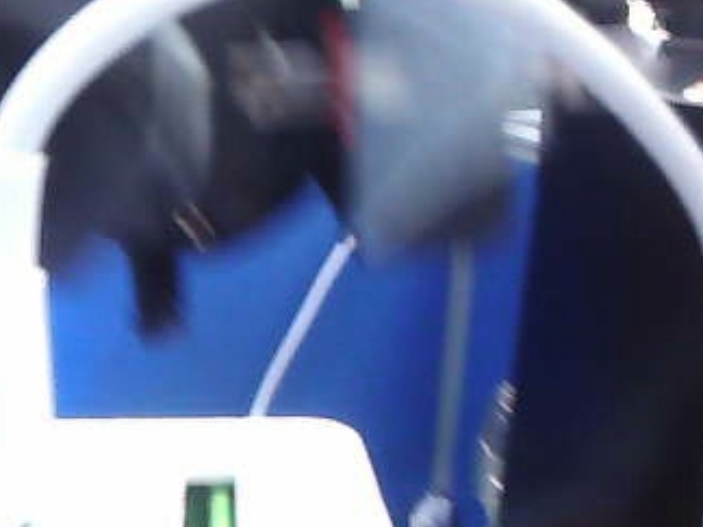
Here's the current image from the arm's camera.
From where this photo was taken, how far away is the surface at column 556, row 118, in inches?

Somewhere near 24.2 inches.

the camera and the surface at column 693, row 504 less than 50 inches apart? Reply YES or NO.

YES.

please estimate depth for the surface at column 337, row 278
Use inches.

Estimated at 34.3 inches.

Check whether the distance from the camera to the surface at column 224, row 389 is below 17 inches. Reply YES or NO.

NO.

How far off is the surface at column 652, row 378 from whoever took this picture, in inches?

Estimated at 23.4 inches.

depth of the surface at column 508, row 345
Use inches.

Roughly 36.7 inches.

